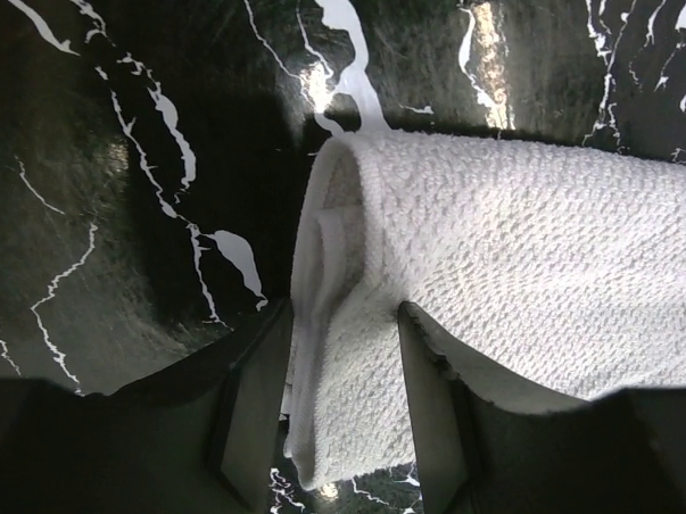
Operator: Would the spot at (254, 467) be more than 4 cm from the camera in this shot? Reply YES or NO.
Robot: YES.
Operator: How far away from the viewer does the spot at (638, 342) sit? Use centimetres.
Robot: 19.3 cm.
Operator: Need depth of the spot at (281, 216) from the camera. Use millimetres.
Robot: 138 mm.
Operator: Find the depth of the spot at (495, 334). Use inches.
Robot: 6.5 in.
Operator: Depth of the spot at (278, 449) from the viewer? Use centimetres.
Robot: 18.1 cm.
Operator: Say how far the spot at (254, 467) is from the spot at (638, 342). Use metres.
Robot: 0.177 m.
